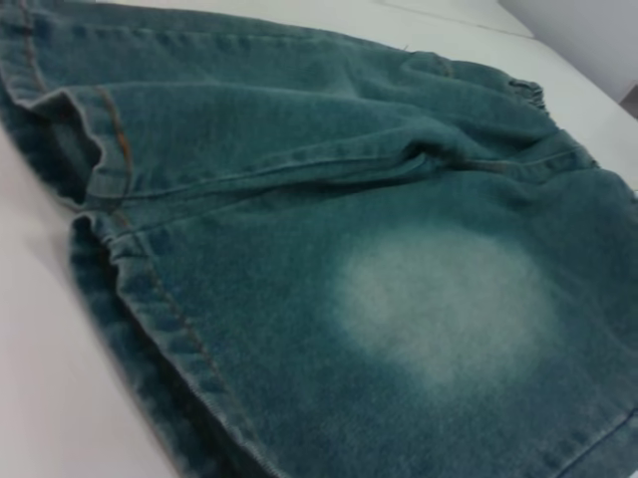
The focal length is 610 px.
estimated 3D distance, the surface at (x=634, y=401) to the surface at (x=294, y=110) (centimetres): 24
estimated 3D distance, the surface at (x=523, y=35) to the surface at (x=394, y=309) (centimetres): 73
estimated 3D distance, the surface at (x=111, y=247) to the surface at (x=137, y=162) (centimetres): 4
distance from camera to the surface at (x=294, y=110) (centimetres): 33
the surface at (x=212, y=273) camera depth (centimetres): 24
